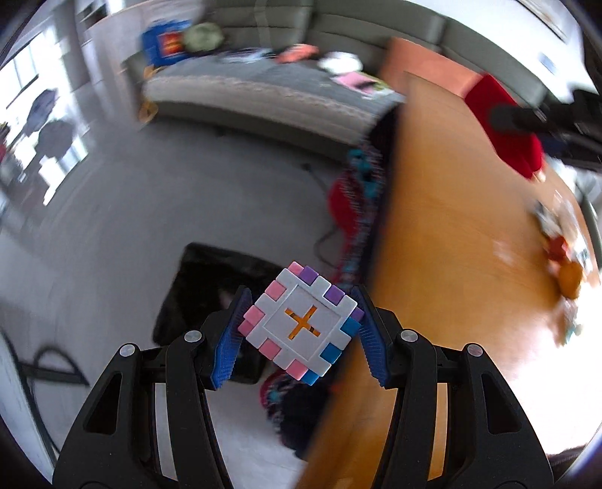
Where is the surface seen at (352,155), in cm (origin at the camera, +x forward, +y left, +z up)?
(67.9, -15.7, 26.5)

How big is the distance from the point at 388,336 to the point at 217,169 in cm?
120.4

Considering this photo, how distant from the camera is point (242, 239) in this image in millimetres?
935

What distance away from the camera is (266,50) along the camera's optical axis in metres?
1.020

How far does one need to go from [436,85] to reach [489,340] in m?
0.595

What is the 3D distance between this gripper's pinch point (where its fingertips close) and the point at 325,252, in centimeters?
80.9

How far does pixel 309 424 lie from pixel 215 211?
93.1cm

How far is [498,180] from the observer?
0.260 meters

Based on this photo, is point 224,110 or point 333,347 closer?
point 333,347

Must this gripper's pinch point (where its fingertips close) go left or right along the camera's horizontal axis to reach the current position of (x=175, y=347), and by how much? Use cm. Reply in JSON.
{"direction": "left", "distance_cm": 4.4}

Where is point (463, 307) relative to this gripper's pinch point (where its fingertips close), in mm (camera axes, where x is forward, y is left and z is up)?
(27, -138, -23)

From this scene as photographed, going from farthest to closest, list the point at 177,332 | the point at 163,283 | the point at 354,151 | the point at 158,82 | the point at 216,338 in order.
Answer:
the point at 158,82, the point at 163,283, the point at 354,151, the point at 177,332, the point at 216,338

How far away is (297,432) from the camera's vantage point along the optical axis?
24.0cm

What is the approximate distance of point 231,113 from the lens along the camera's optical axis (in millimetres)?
962

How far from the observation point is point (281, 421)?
0.285 metres

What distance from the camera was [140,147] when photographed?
1.186 m

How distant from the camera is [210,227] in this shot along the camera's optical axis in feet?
3.113

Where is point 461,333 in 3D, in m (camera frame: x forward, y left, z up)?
(0.147, -0.131, -0.076)

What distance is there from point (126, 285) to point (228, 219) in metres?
0.559

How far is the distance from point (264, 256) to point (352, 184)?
437 mm

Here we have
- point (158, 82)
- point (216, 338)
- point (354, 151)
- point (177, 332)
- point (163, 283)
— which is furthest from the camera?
point (158, 82)

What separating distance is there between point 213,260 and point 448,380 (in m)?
0.702

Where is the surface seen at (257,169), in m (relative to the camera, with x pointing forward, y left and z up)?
(1.129, 0.230, 0.362)

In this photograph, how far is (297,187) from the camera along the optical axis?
1090 mm

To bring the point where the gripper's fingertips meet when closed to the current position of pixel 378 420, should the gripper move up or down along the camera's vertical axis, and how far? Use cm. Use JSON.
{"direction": "down", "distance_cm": 8.5}

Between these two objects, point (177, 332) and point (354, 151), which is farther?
point (354, 151)

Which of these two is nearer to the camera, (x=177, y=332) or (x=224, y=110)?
(x=177, y=332)
